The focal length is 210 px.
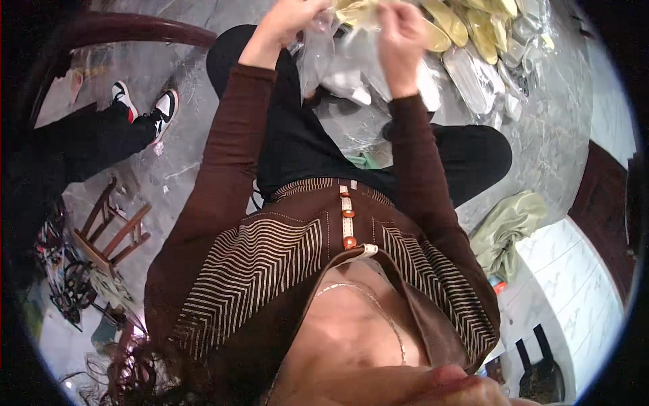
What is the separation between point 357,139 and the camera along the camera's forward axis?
2.576 feet

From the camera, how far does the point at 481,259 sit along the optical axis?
1.155 metres

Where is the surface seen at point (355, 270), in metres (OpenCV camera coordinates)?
(0.033, 0.069, 0.215)

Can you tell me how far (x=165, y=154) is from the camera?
29.82 inches

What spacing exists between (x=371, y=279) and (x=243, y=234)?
0.462 feet

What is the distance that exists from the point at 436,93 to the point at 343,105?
35.7 cm

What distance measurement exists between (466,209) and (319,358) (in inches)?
46.44

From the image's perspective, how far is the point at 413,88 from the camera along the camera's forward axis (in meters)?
0.227

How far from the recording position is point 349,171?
41.5cm

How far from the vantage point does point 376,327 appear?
144 mm

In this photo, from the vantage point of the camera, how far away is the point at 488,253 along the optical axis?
1.136m

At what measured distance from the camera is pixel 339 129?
0.760 metres

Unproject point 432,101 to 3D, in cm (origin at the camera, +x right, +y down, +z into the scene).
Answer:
(39.7, -38.5, 62.3)

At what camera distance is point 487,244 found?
107.1cm

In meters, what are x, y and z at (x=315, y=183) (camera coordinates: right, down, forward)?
(-0.017, -0.041, 0.384)

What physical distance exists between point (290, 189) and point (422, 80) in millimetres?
606
